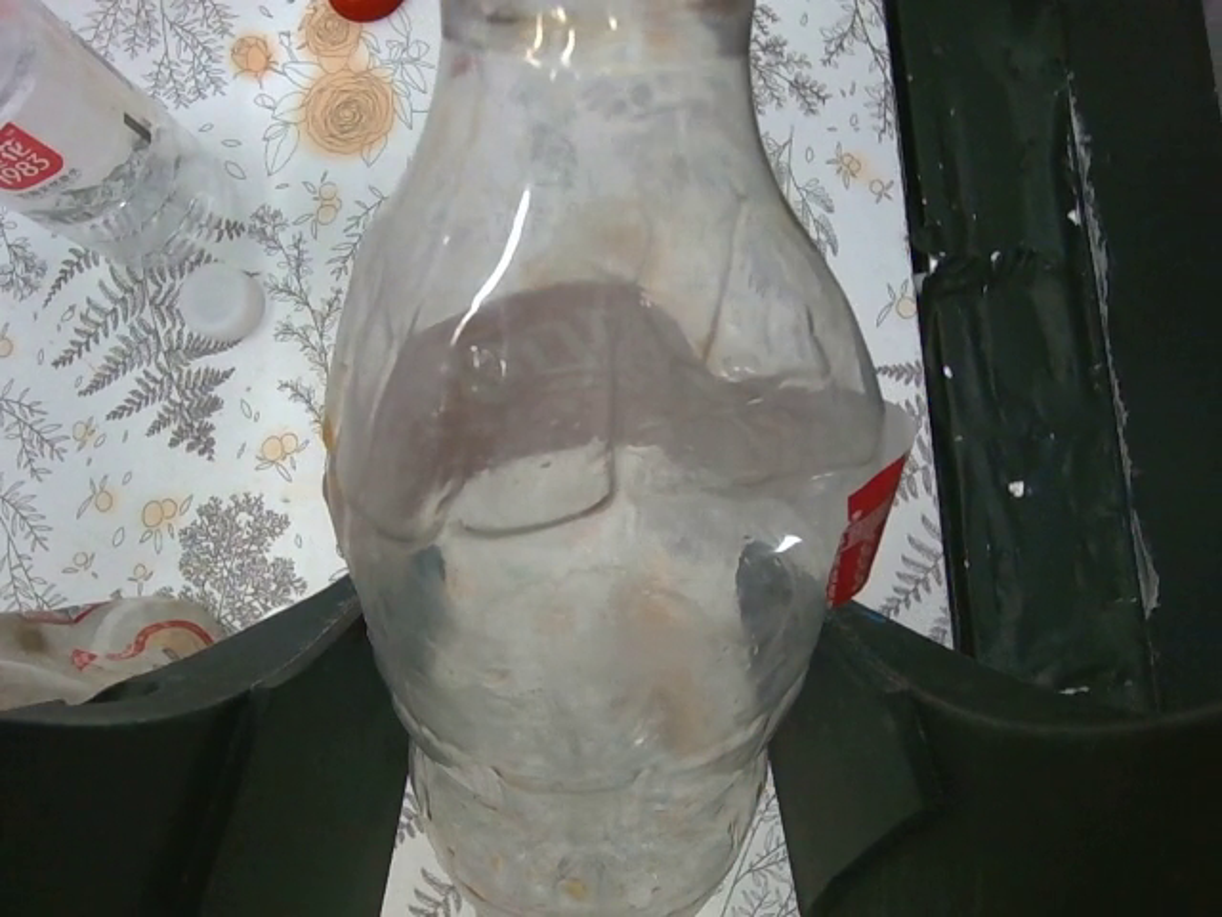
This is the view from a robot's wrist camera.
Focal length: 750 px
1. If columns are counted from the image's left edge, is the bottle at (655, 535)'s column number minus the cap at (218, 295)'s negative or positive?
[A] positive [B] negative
A
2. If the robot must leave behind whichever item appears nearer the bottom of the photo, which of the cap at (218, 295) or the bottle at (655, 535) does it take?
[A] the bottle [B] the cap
B
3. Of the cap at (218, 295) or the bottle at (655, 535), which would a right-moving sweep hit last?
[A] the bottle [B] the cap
A
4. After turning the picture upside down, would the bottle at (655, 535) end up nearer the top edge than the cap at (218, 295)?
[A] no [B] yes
B
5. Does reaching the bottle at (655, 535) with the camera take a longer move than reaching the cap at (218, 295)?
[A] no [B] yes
A
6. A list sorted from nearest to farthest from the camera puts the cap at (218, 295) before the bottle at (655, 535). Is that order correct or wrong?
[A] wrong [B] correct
A
